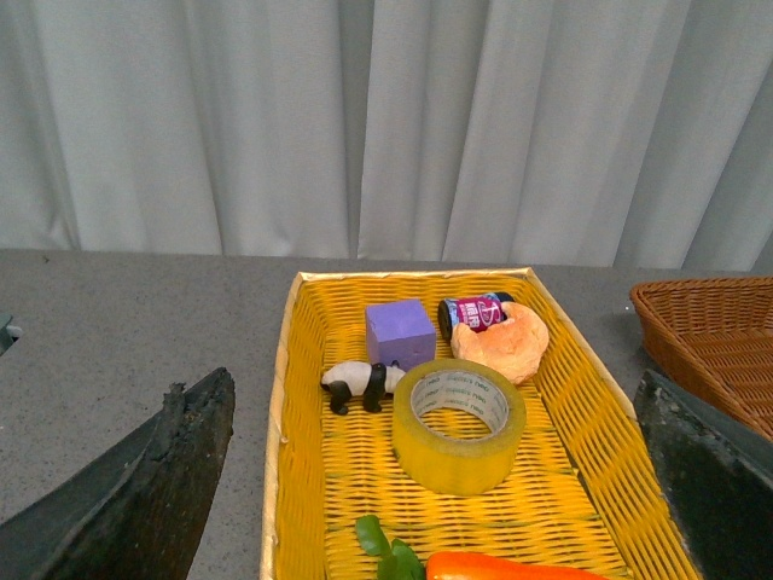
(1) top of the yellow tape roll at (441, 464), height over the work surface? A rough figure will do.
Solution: 57 mm
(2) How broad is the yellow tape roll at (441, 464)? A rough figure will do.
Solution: 105 mm
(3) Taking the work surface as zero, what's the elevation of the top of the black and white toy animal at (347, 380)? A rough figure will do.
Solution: 49 mm
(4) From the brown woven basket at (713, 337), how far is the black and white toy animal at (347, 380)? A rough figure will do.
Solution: 451 mm
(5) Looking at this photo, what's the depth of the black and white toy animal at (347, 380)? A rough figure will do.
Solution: 435 mm
